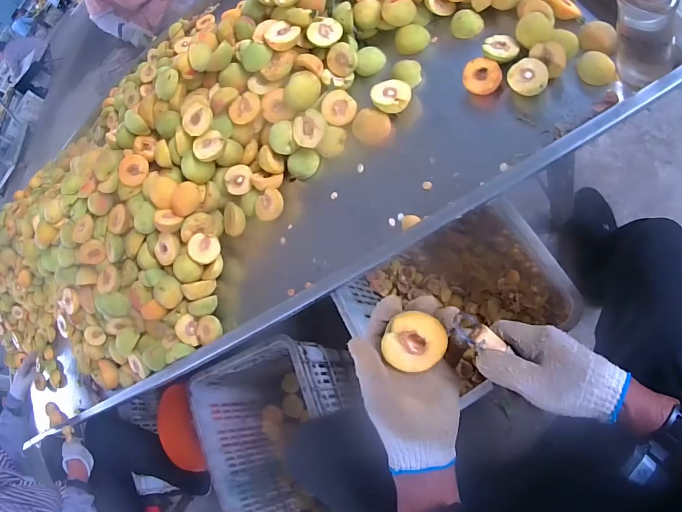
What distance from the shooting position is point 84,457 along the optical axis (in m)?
0.88

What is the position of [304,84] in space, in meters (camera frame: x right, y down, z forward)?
(-0.070, -0.296, 0.687)

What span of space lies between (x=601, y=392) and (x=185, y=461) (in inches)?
43.91

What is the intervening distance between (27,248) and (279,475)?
942 mm

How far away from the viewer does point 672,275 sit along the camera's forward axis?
0.35m

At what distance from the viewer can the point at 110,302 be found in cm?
77.3

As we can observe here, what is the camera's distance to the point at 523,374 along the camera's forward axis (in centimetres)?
32.5

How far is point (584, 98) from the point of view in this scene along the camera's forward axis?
1.691ft

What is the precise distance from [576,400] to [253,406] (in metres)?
0.94

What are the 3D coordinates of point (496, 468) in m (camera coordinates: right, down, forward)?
(0.192, 0.282, 0.467)

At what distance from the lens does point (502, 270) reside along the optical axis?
80.6 cm

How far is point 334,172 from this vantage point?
0.72 metres

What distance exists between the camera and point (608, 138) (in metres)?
0.87

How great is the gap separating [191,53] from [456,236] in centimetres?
68.7

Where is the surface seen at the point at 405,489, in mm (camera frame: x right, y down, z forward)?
(56, 231, 362)

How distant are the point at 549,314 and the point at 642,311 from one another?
39.8cm

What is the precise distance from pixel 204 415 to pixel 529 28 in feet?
3.55

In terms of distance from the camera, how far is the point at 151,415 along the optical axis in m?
1.21
